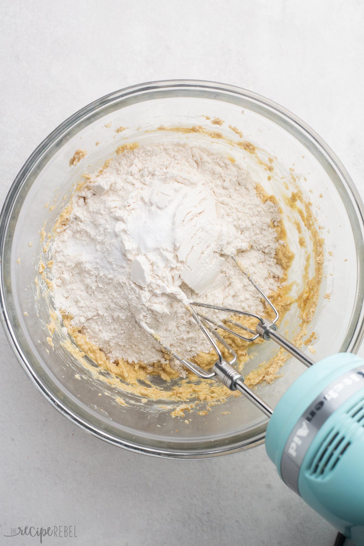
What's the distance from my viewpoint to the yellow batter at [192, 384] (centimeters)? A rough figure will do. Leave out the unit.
36
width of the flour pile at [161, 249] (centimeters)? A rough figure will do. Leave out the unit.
15
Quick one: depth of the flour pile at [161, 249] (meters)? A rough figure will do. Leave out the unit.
0.34
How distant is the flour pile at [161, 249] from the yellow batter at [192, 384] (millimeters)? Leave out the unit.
107
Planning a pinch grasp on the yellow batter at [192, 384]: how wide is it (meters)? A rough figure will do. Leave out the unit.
0.20
